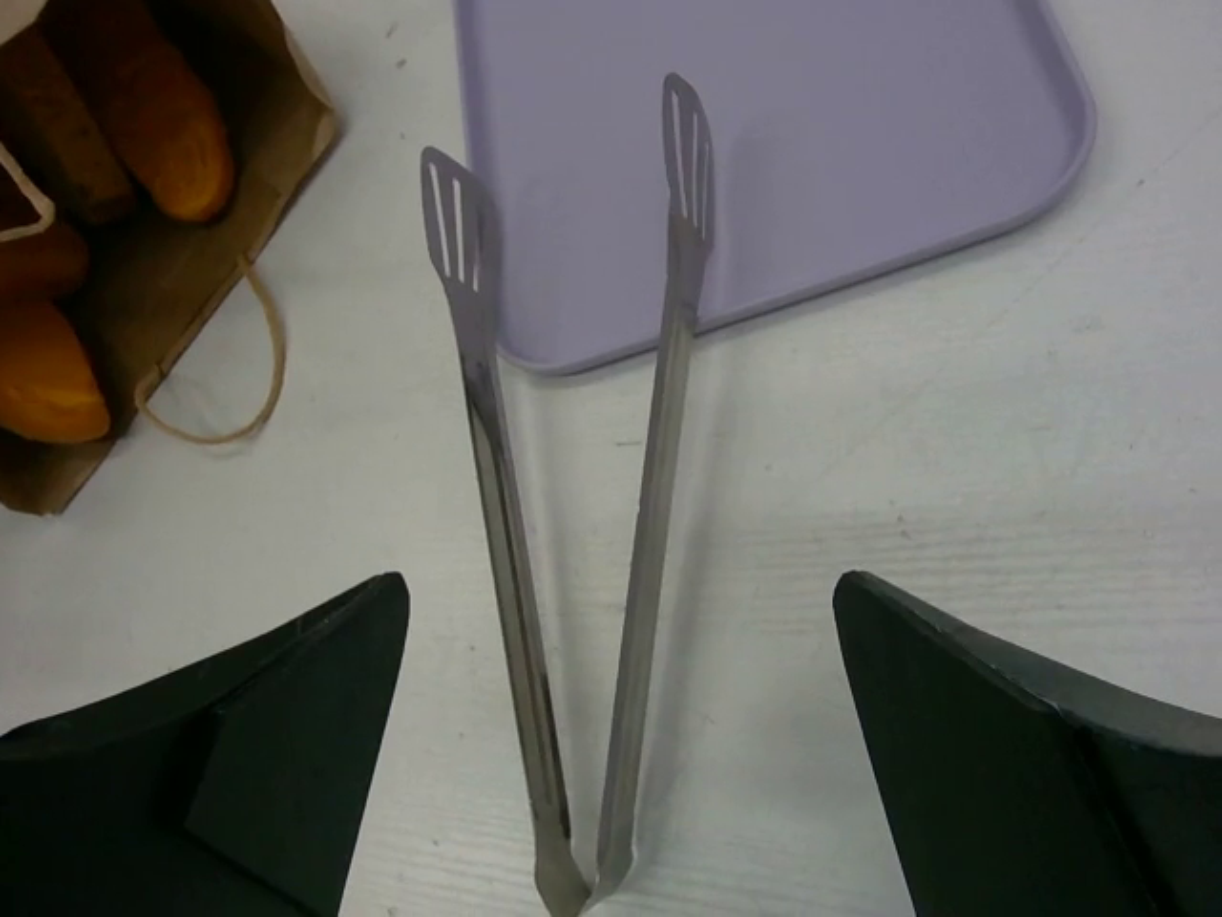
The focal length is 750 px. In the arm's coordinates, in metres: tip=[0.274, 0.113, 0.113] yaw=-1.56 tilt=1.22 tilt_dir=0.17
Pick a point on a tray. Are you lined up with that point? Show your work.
Tray: pixel (892, 132)
Where the gripper would land if lowered straight down: (747, 617)
Error right in the image ≈ 0.061 m
Error up in the image ≈ 0.167 m
Image right, in the arm's axes = (cos(yaw), sin(yaw)) = (cos(-1.56), sin(-1.56)) = (0.011, -1.000)
Image up, in the arm's axes = (-sin(yaw), cos(yaw)) = (1.000, 0.011)
Move = error right · image right + error up · image up = 0.061 · (0.011, -1.000) + 0.167 · (1.000, 0.011) = (0.168, -0.059) m
Goal = tip + move = (0.274, 0.113) + (0.168, -0.059) = (0.442, 0.054) m
Length of the move = √(0.168² + (-0.059)²) = 0.178 m
Lined up (within 0.02 m)? 0.178 ≥ 0.02, so no
